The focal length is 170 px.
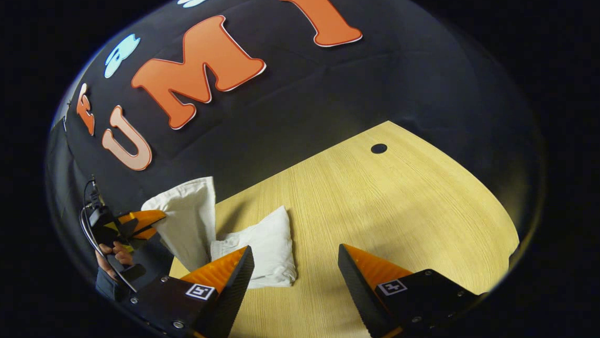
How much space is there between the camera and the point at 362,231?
32.5 centimetres

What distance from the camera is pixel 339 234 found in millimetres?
348

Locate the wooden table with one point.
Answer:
[399, 204]

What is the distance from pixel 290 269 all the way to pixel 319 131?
476 mm

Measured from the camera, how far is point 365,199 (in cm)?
38.8

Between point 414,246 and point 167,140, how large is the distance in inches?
30.09

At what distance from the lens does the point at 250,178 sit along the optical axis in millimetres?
646

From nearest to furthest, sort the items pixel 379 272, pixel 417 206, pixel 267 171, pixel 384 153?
1. pixel 379 272
2. pixel 417 206
3. pixel 384 153
4. pixel 267 171

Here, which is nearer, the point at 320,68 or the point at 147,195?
the point at 320,68

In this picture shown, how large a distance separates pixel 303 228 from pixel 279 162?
0.30 m

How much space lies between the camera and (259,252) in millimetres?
343

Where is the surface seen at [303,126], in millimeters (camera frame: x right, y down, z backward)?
(14, -159, -538)

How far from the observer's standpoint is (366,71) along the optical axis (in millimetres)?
422

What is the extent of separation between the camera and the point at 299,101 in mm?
470

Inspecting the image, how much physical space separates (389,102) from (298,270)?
0.67 metres

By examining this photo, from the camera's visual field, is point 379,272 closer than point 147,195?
Yes

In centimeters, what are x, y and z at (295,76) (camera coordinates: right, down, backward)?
(-1.0, -29.7, -41.0)

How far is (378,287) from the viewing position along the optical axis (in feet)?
0.21
